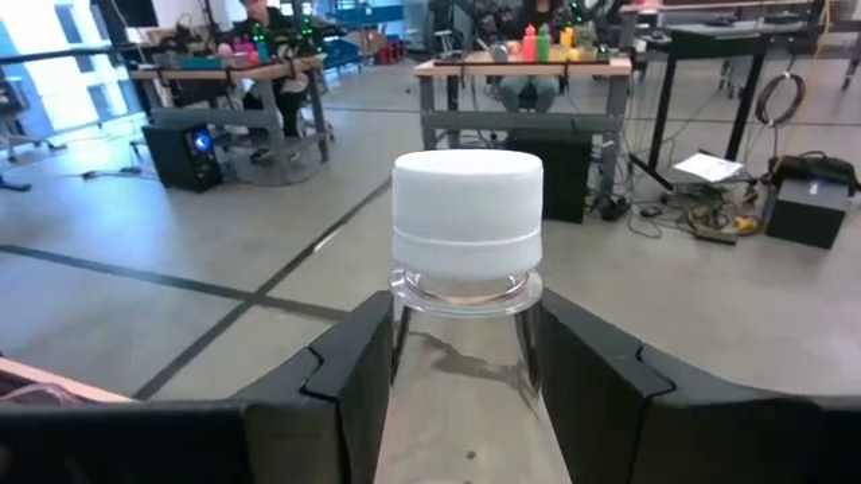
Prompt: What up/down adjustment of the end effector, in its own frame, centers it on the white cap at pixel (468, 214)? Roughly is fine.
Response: 27 mm up.

